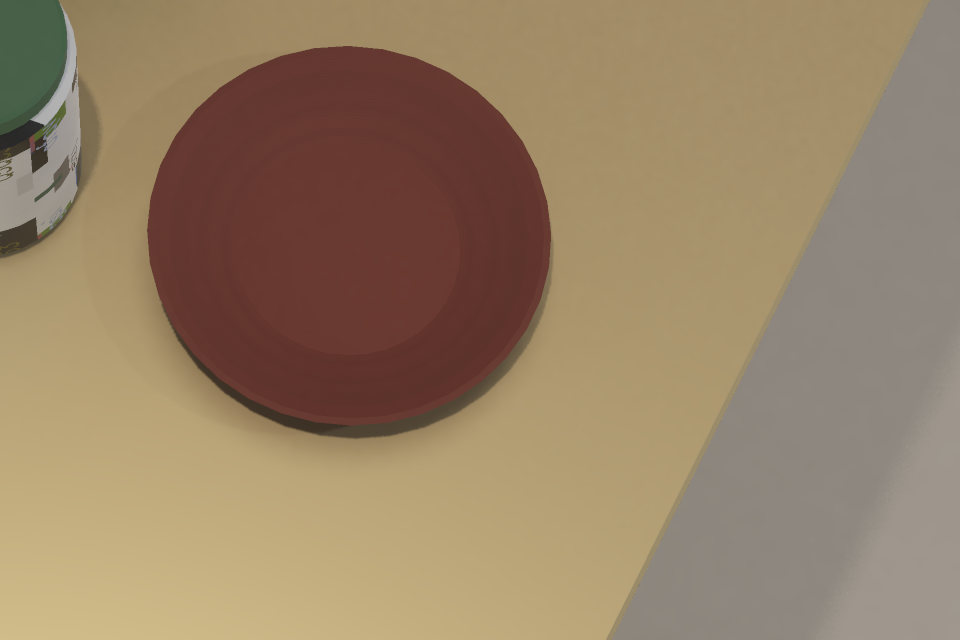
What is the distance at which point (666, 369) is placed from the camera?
5.102 feet

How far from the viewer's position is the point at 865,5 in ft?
5.302

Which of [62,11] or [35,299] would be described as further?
[35,299]

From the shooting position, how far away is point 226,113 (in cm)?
155.5

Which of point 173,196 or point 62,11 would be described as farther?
point 173,196

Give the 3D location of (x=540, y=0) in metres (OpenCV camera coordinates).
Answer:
(0.026, -0.136, 1.604)

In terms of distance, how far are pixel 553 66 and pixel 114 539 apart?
0.277 metres

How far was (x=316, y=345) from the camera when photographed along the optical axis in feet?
5.058

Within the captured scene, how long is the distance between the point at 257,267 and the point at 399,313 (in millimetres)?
61

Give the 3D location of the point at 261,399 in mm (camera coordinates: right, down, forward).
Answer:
(-88, 32, 1512)

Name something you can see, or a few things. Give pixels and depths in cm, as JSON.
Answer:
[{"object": "plate", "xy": [349, 235], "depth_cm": 155.8}]

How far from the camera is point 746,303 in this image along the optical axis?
61.71 inches

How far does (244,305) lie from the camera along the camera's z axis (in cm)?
154.3

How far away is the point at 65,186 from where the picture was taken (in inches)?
59.98

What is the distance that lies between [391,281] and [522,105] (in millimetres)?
99

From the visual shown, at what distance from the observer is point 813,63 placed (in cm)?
160.5

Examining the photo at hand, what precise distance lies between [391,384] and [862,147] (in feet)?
3.676
